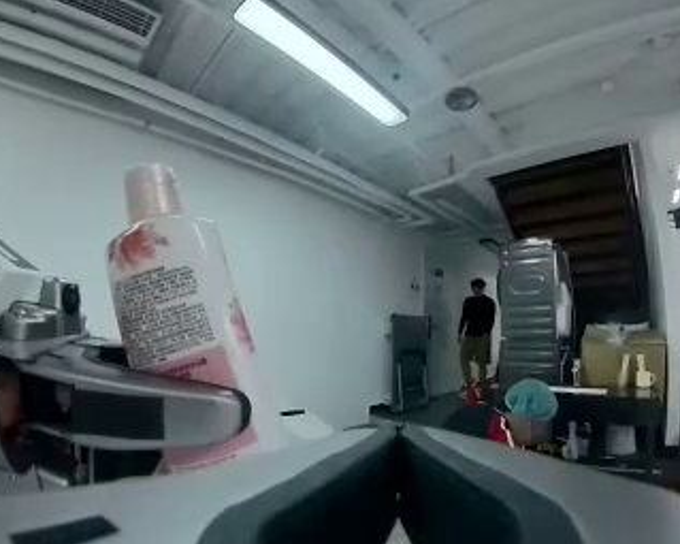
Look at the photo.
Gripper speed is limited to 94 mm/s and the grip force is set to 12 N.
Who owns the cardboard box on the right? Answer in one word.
Unknown

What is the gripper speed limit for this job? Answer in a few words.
94 mm/s

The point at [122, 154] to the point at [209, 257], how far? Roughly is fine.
2657 mm.

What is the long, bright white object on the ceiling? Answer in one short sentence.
It is a ceiling light.

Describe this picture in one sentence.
A robot gripper holds a pink and white bottle in a white-walled room, with a person standing near a door in the background and cluttered items on the right.

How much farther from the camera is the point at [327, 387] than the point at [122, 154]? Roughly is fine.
1043 mm.

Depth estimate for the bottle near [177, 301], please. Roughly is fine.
165 mm.

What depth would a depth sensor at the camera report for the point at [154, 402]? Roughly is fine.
137 mm.

